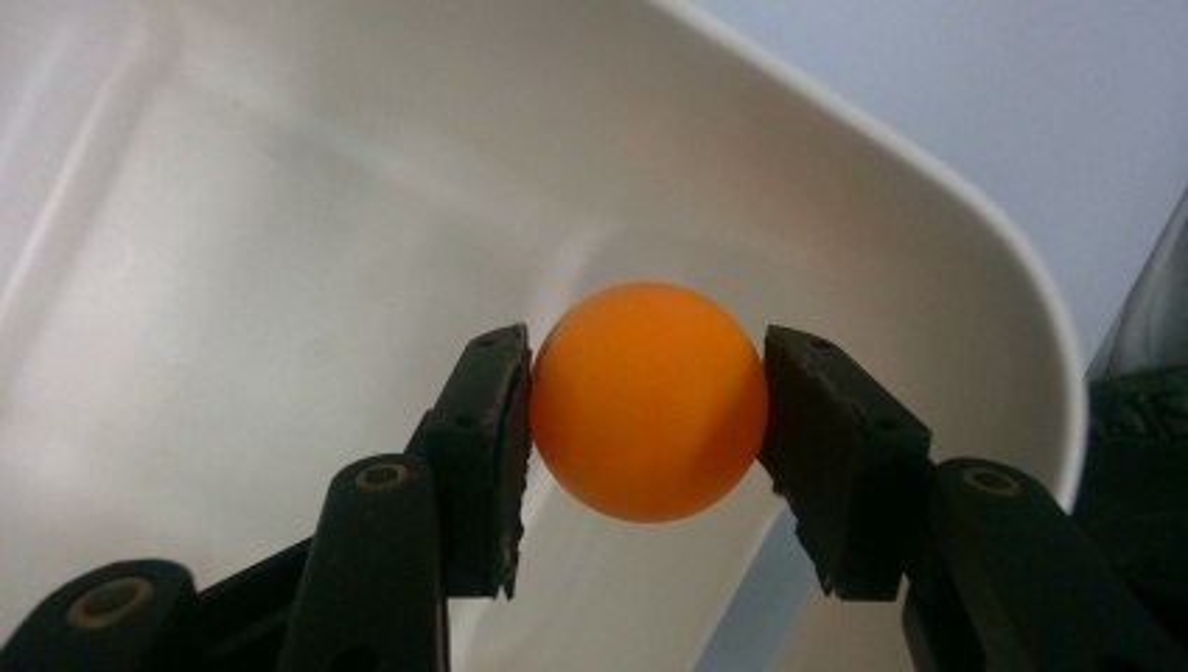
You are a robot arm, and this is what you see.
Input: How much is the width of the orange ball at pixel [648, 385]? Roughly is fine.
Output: Roughly 3 cm
